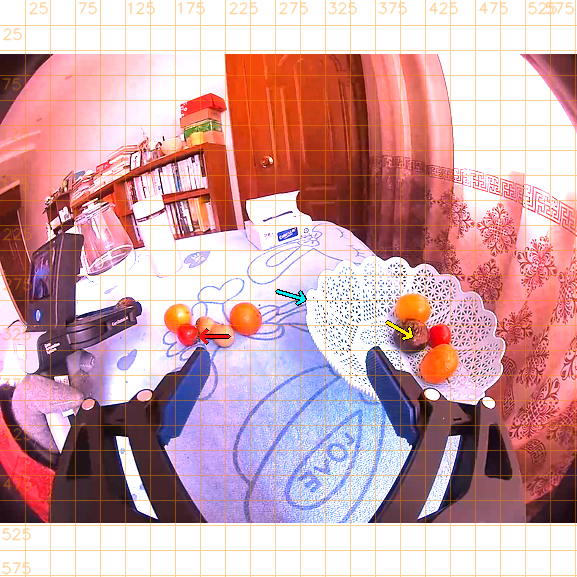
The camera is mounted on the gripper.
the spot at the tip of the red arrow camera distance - 0.26 meters
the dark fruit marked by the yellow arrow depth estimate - 0.20 meters
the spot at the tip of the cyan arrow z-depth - 0.30 meters
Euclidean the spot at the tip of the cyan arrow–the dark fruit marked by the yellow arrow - 0.15 meters
